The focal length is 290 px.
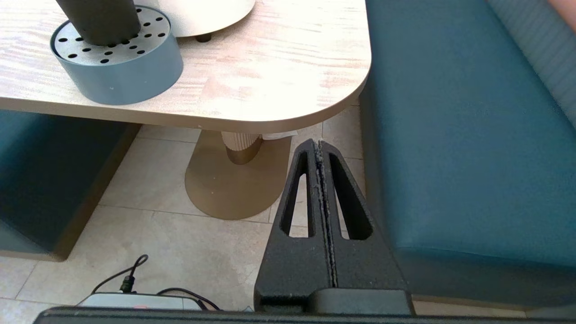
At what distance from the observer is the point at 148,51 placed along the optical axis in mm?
284

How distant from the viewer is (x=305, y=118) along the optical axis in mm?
303

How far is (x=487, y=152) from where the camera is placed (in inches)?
26.13

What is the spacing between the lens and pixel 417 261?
585 mm

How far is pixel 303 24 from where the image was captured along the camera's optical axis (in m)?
0.40

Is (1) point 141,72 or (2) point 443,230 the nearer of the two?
(1) point 141,72

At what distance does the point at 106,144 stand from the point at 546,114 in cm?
136.1

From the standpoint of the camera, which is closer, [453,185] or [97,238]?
[453,185]

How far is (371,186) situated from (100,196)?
934 millimetres

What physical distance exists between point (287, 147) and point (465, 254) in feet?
2.65

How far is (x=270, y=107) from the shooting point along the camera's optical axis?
305 mm

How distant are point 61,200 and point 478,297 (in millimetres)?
1205

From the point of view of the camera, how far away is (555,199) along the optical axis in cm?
60.4

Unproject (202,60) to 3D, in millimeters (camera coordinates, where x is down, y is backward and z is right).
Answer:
(-127, -356, -104)

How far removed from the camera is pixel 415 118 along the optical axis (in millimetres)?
725

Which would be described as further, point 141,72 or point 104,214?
point 104,214

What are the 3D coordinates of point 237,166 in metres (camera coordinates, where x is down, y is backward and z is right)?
(0.015, -1.169, -0.200)

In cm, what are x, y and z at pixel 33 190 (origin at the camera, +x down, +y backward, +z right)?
(7.1, -74.6, -66.0)

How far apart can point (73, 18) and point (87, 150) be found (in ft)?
2.64

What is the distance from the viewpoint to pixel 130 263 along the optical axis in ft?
3.03

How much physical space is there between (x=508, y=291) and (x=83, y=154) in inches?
49.27

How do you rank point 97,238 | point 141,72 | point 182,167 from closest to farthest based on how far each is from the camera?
1. point 141,72
2. point 97,238
3. point 182,167

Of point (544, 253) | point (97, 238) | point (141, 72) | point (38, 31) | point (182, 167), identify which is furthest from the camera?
point (182, 167)
